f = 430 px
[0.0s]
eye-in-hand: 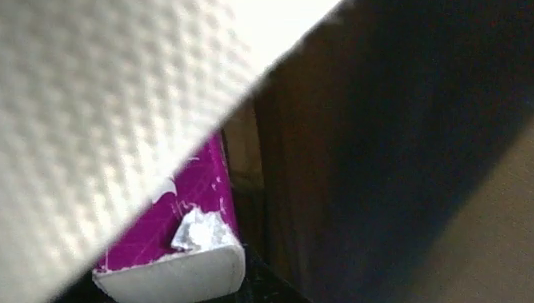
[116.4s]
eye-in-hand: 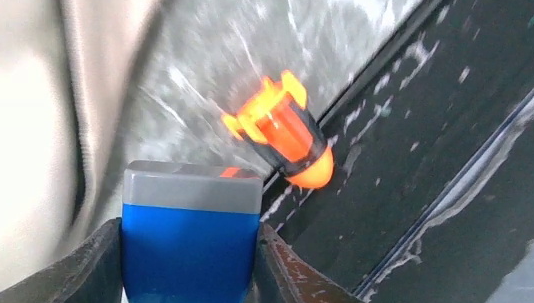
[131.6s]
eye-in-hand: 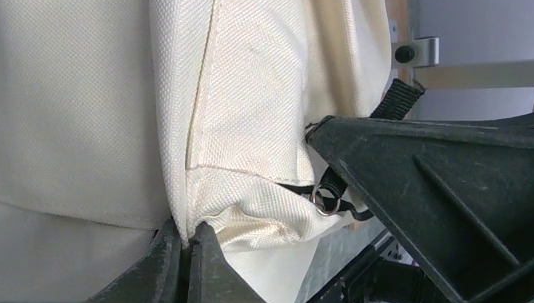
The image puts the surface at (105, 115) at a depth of 13 centimetres.
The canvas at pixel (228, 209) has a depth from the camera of 14 centimetres.
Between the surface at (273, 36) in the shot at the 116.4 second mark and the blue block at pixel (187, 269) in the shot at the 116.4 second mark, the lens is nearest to the blue block at pixel (187, 269) in the shot at the 116.4 second mark.
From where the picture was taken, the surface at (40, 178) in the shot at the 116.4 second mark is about 16 centimetres away.
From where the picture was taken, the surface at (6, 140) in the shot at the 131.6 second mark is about 14 centimetres away.
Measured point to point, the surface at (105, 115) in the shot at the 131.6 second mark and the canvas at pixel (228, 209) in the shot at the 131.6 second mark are 5 centimetres apart.
